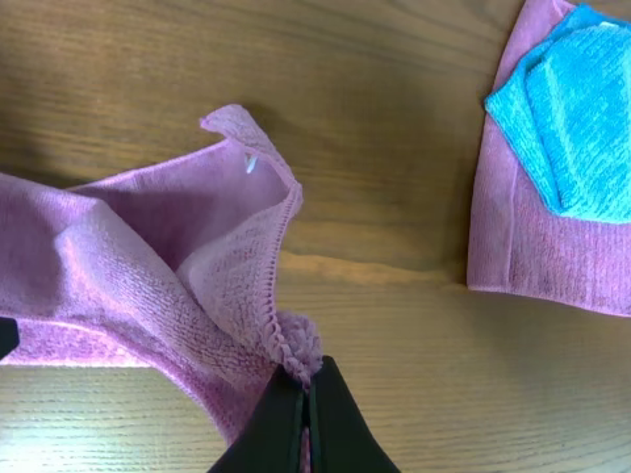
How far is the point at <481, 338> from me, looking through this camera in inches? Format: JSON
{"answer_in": 13.7}

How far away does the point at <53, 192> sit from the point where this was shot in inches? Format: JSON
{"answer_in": 10.1}

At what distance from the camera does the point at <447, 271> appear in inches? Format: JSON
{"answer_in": 13.7}

